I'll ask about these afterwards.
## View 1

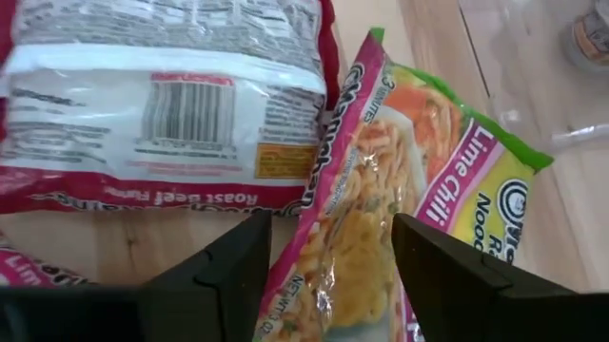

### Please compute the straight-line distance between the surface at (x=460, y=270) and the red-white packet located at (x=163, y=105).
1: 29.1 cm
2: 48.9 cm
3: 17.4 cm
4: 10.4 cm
4

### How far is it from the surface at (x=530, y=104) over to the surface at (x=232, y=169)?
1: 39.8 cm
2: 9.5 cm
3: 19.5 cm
3

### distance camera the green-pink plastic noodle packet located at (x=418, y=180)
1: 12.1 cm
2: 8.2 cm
1

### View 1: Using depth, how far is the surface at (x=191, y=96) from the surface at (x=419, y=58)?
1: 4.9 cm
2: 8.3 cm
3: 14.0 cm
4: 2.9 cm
3

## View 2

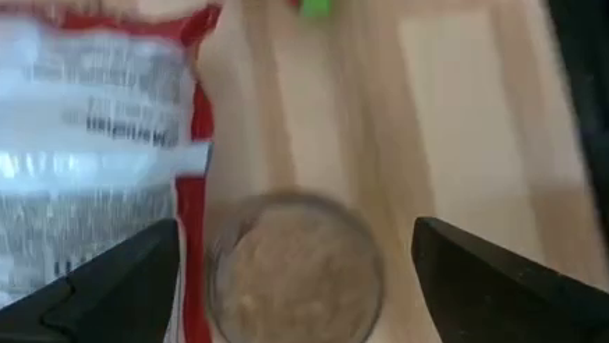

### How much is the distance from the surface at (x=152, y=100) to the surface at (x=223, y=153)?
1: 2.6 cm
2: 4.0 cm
2

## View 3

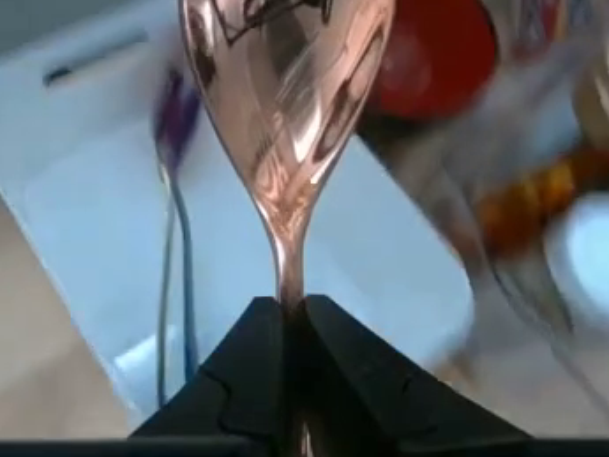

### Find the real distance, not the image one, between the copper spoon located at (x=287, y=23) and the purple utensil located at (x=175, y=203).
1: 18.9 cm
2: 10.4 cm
1

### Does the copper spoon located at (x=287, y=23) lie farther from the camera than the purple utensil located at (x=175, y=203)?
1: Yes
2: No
2

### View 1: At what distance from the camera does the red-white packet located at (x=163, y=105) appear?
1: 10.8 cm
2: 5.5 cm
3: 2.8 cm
1

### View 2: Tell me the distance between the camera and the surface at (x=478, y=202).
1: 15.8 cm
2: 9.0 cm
1

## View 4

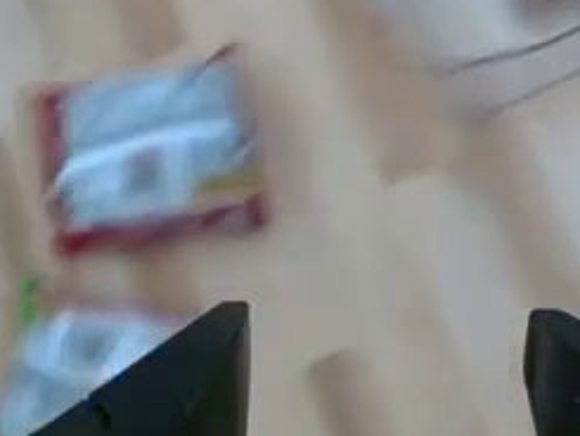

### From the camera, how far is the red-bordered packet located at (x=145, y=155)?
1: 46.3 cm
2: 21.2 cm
1

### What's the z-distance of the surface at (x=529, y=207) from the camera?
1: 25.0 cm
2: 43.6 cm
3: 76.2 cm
2

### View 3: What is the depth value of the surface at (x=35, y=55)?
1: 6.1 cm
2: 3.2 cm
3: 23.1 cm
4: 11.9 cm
3

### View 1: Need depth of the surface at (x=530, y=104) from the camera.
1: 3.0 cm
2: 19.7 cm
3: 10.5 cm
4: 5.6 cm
2

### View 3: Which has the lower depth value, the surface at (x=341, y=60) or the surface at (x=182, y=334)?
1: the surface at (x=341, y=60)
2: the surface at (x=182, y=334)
1

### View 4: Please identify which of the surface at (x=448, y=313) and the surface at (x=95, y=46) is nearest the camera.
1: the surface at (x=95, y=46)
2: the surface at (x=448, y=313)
2

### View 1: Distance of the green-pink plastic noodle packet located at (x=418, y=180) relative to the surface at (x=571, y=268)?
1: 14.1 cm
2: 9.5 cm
1

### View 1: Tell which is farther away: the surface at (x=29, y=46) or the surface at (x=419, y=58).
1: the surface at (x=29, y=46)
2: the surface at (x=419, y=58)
2

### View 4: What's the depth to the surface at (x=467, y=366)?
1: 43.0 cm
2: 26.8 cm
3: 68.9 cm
1

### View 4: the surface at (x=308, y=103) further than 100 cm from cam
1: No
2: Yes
1

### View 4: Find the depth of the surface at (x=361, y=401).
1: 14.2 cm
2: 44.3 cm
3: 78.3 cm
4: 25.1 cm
2

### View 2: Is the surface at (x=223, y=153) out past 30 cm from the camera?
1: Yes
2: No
2

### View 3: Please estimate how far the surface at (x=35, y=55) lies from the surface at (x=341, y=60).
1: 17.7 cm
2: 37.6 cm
1

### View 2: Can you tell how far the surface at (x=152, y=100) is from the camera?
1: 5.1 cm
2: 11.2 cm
2

